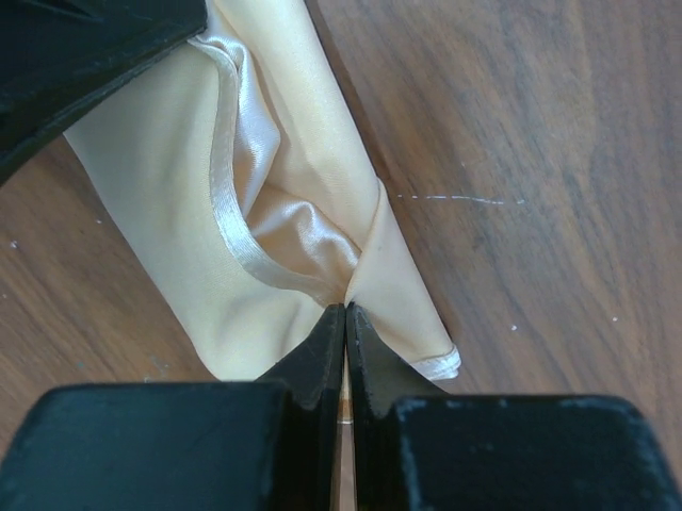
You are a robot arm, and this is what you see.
Operator: With 40 millimeters more along my pointing direction, would I still be short of the cloth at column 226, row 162? Yes or no?
Robot: No
Operator: Lateral offset direction of the cloth relative to the TCP: left or right?
Robot: left
